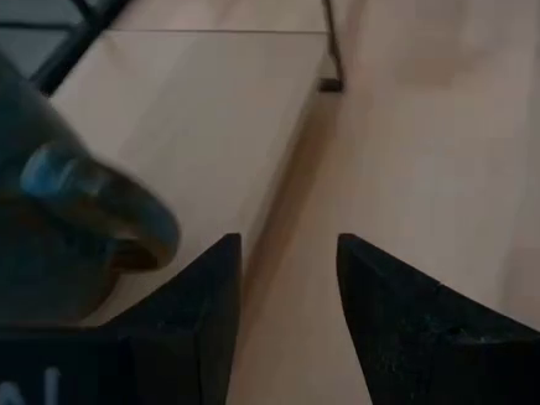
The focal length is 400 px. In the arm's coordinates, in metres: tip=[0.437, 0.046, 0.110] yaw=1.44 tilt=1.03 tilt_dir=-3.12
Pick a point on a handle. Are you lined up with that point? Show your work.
Handle: at (84, 192)
Going straight down, the gripper lands at: (336, 362)
Error right in the image: about -0.052 m
Error up in the image: about 0.012 m
Image right, in the arm's axes = (cos(yaw), sin(yaw)) = (cos(1.44), sin(1.44)) = (0.130, 0.991)
Image up, in the arm's axes = (-sin(yaw), cos(yaw)) = (-0.991, 0.130)
Move = error right * image right + error up * image up = -0.052 * (0.130, 0.991) + 0.012 * (-0.991, 0.130) = (-0.019, -0.050) m
Goal = tip + move = (0.437, 0.046) + (-0.019, -0.050) = (0.418, -0.004) m
Distance to move = sqrt((-0.019)^2 + (-0.050)^2) = 0.053 m
Lined up (within 0.02 m)? 0.053 >= 0.02, so no
